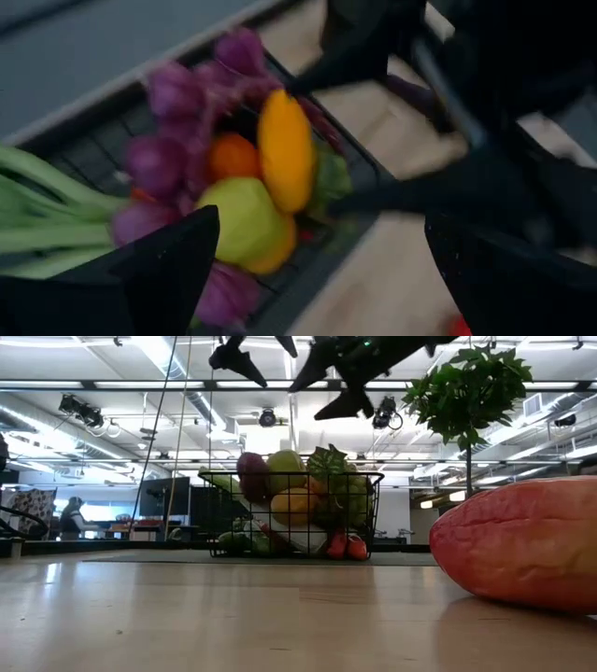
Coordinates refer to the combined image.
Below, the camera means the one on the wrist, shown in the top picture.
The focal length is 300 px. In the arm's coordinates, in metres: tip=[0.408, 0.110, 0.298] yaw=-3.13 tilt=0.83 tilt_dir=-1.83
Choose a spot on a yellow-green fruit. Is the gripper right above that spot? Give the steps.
Yellow-green fruit: at (239, 221)
Spot straight below the gripper: (241, 285)
Error right in the picture ≈ -0.022 m
Error up in the picture ≈ 0.036 m
Picture right, in the arm's axes = (cos(yaw), sin(yaw)) = (cos(-3.13), sin(-3.13)) = (-1.000, -0.012)
Picture up, in the arm's axes = (-sin(yaw), cos(yaw)) = (0.012, -1.000)
Move = error right * picture right + error up * picture up = -0.022 * (-1.000, -0.012) + 0.036 * (0.012, -1.000) = (0.022, -0.036) m
Target = tip + move = (0.408, 0.110) + (0.022, -0.036) = (0.430, 0.074) m
Distance to move = sqrt(0.022^2 + (-0.036)^2) = 0.042 m
Lined up (within 0.02 m)? 0.042 >= 0.02, so no
